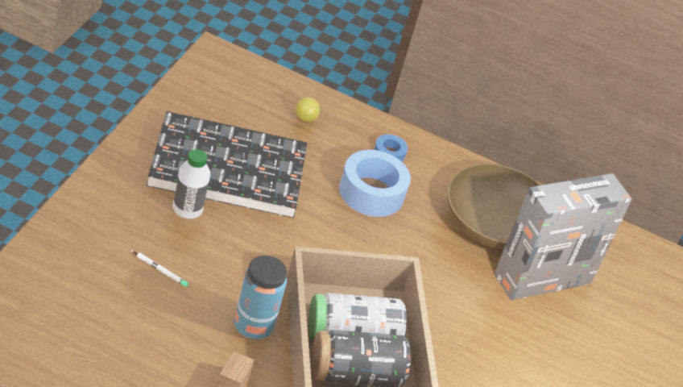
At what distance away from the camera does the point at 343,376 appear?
2.182 metres

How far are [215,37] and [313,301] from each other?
70.4cm

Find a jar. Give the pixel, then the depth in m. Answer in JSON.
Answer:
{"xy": [356, 314], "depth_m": 2.239}

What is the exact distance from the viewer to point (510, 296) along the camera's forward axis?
243.2cm

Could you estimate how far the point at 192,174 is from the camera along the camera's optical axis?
2354mm

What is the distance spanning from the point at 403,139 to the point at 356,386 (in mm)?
568

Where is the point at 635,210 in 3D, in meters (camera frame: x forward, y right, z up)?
(3.593, 0.712, -0.040)

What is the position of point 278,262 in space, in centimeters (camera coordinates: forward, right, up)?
(220.4, -9.4, -10.2)

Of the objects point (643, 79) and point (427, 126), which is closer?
point (643, 79)

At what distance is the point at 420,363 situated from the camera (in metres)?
2.248

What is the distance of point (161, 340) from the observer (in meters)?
2.219

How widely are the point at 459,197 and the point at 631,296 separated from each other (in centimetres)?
33.7

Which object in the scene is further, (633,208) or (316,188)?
(633,208)

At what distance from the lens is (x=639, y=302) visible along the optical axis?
249.4 centimetres

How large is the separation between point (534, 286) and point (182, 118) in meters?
0.665

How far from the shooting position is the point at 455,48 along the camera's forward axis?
3.529m

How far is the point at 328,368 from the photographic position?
2.176 m

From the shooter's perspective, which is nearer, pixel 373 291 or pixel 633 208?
pixel 373 291
